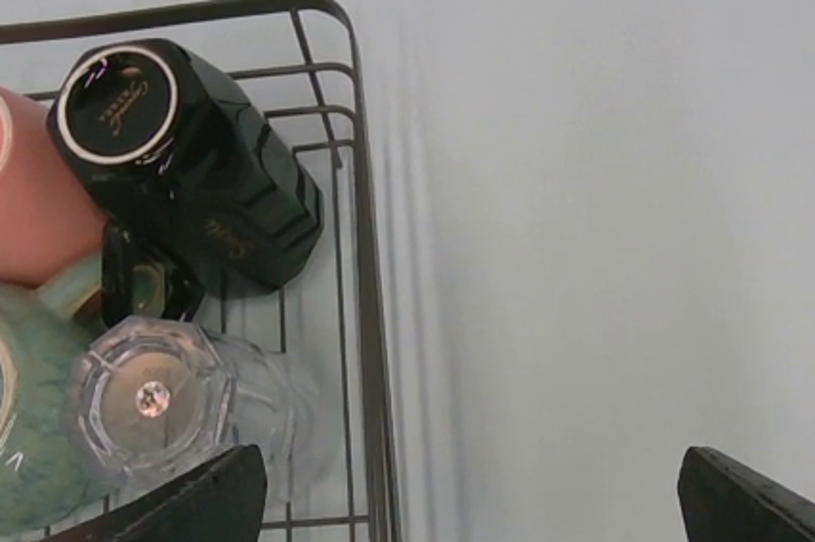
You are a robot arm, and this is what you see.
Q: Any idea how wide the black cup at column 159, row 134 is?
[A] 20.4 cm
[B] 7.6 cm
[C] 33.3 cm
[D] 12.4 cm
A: [B]
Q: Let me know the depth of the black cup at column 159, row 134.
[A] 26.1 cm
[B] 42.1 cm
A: [A]
